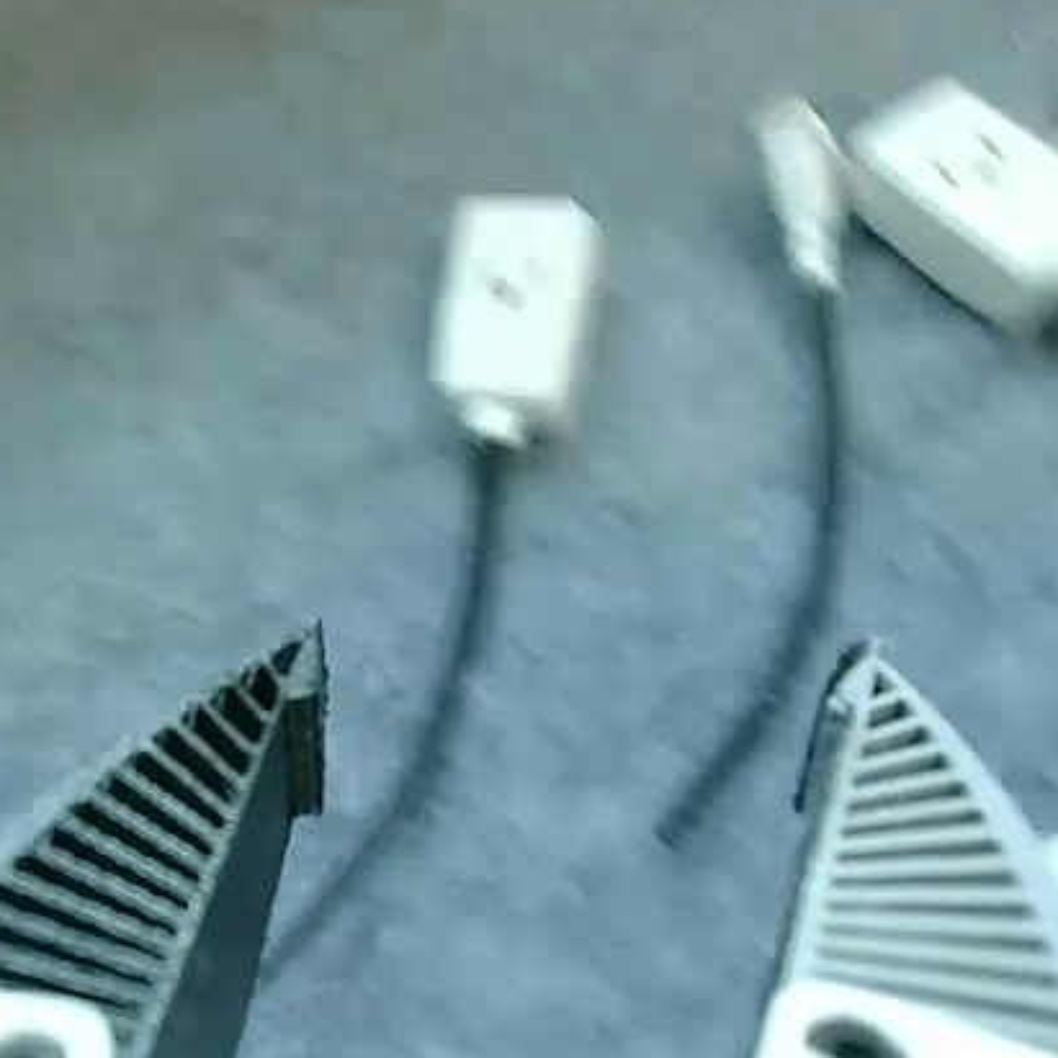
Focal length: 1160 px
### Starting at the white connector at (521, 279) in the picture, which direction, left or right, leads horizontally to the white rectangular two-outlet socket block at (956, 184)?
right

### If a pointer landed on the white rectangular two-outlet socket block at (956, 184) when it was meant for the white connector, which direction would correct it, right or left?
left

